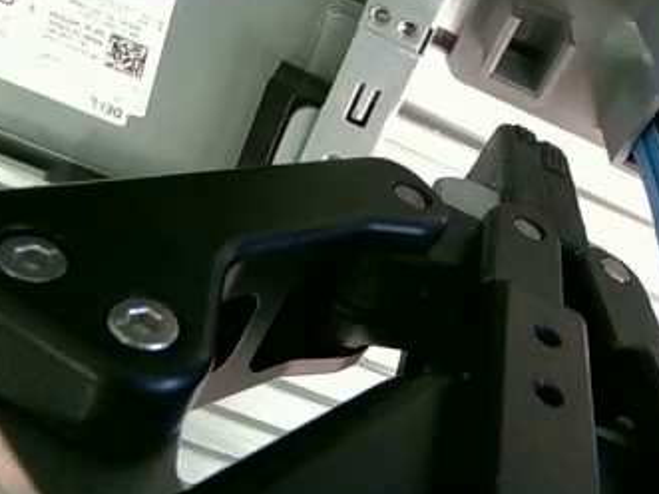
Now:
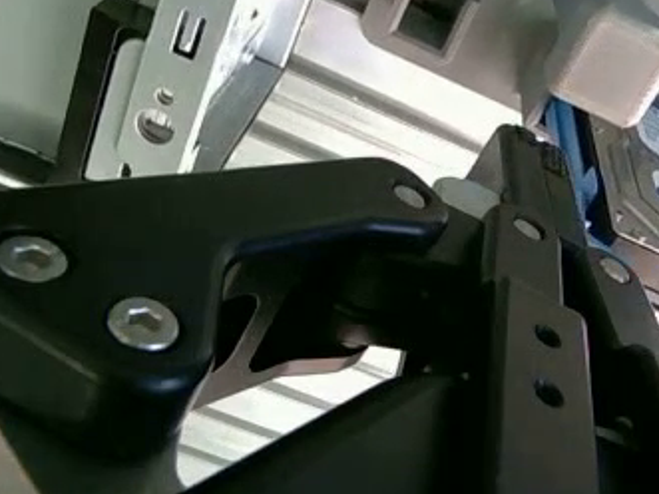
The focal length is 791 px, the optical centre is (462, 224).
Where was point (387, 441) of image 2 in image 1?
on the gripper
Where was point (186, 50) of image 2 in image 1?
[357, 118]
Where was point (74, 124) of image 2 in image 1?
hidden
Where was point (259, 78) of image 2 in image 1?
hidden
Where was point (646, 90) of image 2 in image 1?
out of view
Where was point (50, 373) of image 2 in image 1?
on the gripper
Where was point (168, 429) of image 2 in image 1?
on the gripper
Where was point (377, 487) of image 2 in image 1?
on the gripper
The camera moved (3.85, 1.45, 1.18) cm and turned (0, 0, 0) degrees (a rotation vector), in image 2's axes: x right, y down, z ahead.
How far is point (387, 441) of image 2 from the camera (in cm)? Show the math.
In image 1: it moves with the camera, so can't triangulate
Estimated depth ≈ 7.9 cm
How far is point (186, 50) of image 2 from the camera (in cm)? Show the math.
In image 1: (357, 118)
Lens distortion: small
Corrected for the turn = (357, 118) rotated by (0, 0, 0) degrees = (357, 118)
Parallax in x = 357 − 186 = 171 px
Pixels from centre = 357 − 462 = -105 px
Depth = (focal length × move right − pixels from centre × move ahead) / parallax = (791 × 3.85 − (-105) × 1.18) / 171 = (3045.35 − (-123.9)) / 171 = 3169.25 / 171 = 18.5 cm
